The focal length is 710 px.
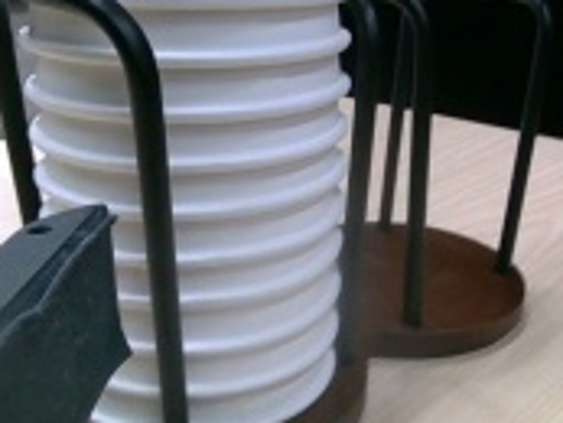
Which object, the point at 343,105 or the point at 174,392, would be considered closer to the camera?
the point at 174,392

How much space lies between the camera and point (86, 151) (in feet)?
0.56

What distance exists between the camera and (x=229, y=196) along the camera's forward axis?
0.17 m

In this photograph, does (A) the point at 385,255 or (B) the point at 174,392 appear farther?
(A) the point at 385,255

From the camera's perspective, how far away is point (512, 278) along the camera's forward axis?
0.968 ft

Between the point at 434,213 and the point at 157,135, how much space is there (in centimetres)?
27.7

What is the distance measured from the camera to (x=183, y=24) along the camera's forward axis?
0.15m

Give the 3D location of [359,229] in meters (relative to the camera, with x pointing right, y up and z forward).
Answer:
(0.024, -0.005, 0.215)

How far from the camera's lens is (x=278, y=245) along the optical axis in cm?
17.9

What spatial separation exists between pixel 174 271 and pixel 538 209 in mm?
298

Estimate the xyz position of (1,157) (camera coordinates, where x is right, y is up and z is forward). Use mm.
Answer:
(-187, 36, 483)

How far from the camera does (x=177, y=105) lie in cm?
16.0

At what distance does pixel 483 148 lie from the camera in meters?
0.53

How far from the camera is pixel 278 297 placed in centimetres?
18.5

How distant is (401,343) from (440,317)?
2.1cm

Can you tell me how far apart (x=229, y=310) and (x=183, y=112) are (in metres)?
0.05

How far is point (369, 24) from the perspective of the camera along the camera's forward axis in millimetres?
197

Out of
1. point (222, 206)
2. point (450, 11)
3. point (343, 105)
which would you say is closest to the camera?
point (222, 206)

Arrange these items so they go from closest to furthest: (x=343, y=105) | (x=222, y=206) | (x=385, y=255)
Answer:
1. (x=222, y=206)
2. (x=385, y=255)
3. (x=343, y=105)

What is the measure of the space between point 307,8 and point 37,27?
64 mm

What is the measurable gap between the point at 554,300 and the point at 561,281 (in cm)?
2.2

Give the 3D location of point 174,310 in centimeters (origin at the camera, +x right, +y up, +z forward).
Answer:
(-2.5, -2.3, 16.8)

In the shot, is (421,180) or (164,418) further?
(421,180)
